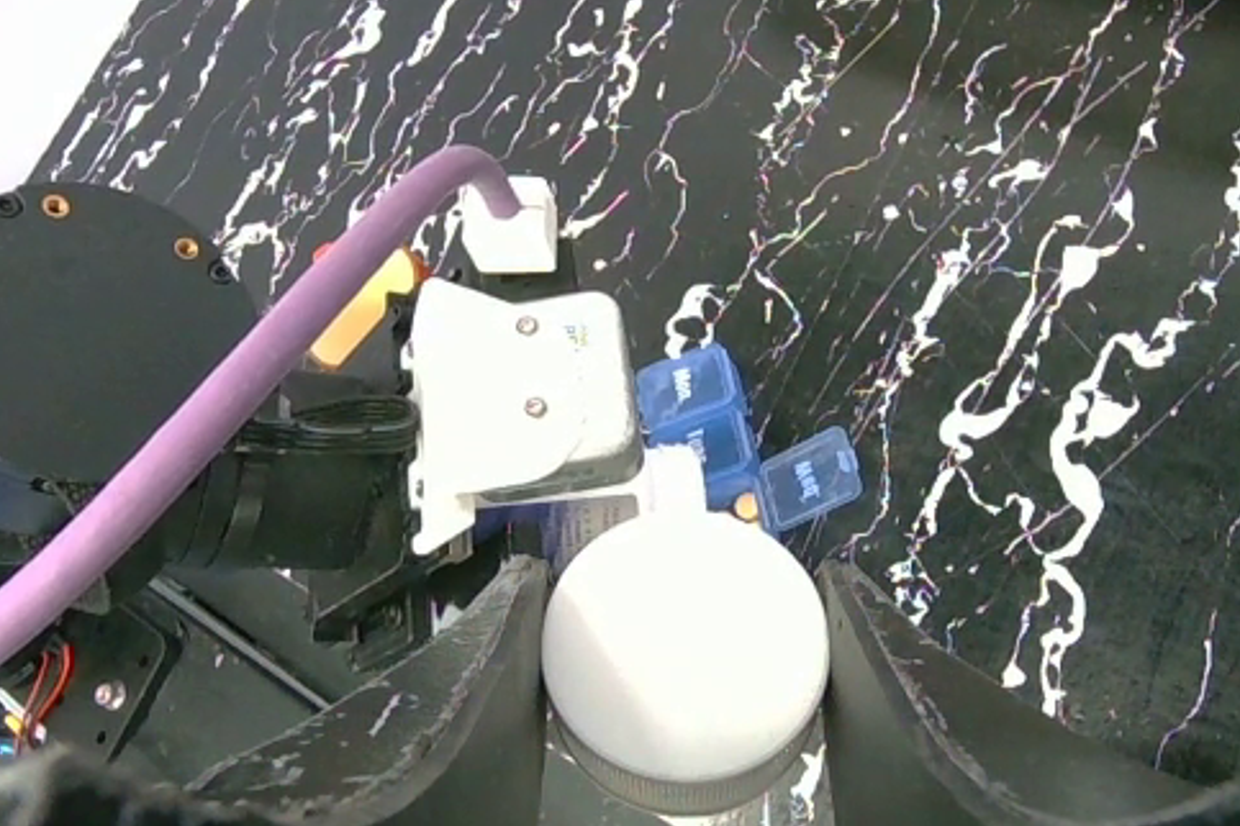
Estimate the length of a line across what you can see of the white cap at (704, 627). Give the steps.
Actual size ≈ 3.9 cm
Edge pixels: (597, 780), (769, 537)
Apparent size = √((769 − 597)² + (780 − 537)²) = 298 px
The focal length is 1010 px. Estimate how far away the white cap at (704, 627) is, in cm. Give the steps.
Distance = focal length × actual size ÷ apparent size = 1010 × 3.9 ÷ 298 = 13.2 cm
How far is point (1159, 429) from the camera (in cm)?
34.8
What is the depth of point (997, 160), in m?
0.407
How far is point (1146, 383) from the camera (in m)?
0.356
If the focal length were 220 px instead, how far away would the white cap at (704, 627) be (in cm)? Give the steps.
Distance = focal length × actual size ÷ apparent size = 220 × 3.9 ÷ 298 = 2.9 cm
